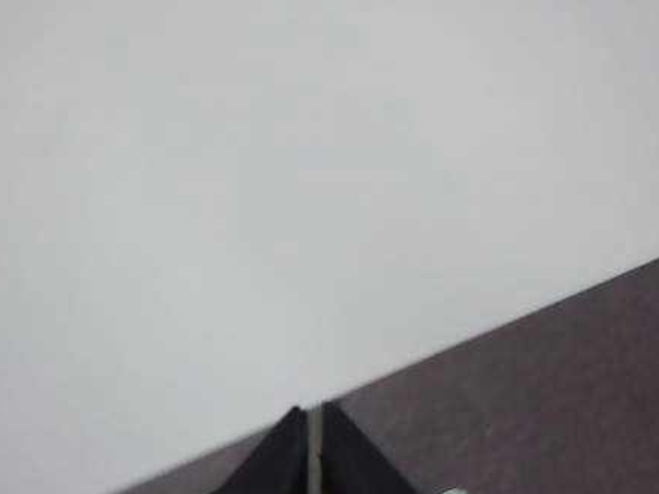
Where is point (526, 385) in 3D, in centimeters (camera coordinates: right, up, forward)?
(18.7, -13.2, 65.2)

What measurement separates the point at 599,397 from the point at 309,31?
45.8 centimetres

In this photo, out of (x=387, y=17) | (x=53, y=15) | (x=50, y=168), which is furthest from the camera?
(x=50, y=168)

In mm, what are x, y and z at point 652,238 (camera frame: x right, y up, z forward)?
(338, 8, 731)

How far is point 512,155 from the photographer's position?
2.396 ft

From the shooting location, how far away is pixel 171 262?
83.3 cm

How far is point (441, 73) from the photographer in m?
0.718

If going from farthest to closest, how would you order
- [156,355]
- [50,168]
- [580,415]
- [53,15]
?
[156,355]
[50,168]
[53,15]
[580,415]

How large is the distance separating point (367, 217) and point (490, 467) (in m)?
0.316

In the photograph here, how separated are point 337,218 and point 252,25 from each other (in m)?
0.230

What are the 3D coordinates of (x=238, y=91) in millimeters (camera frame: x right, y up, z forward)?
(-101, 172, 760)

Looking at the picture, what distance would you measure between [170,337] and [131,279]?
8.9 cm

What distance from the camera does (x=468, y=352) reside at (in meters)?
0.781

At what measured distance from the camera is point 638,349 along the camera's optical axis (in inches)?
24.11

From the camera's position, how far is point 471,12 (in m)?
0.698

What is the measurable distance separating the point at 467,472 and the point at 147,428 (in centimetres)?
49.4

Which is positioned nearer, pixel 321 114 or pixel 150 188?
pixel 321 114

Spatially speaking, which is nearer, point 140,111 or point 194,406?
point 140,111

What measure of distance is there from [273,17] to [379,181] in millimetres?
208

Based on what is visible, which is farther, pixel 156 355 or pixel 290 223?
pixel 156 355

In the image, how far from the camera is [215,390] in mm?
876

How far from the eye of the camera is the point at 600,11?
677 millimetres

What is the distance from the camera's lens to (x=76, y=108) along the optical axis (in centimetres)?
79.4
